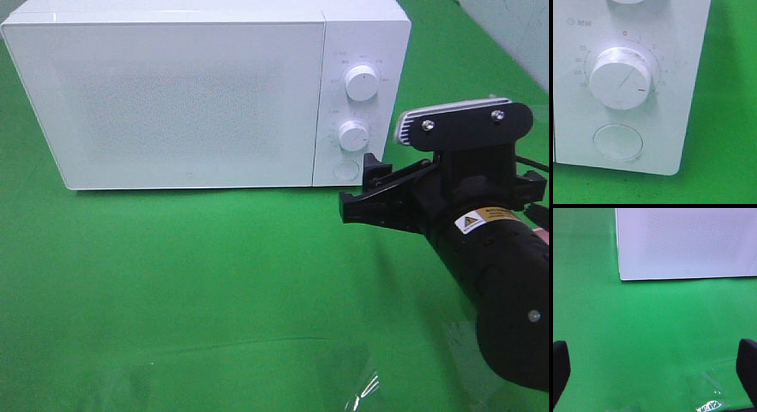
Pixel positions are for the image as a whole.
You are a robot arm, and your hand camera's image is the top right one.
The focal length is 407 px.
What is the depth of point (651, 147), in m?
0.291
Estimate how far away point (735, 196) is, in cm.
32.0
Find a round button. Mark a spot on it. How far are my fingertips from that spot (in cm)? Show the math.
Where the fingertips would meet: at (654, 173), depth ~ 12.0 cm
Round button: at (618, 142), depth ~ 28.9 cm
Forward = object depth - fingertip depth = 28.9 - 12.0 = 16.9 cm
Right of the fingertips ~ -2.5 cm
Down from the fingertips ~ 2.2 cm
Straight-line distance = sqrt(forward**2 + right**2 + down**2) = sqrt(16.9**2 + (-2.5)**2 + 2.2**2) = 17.2 cm
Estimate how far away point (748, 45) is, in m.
0.512
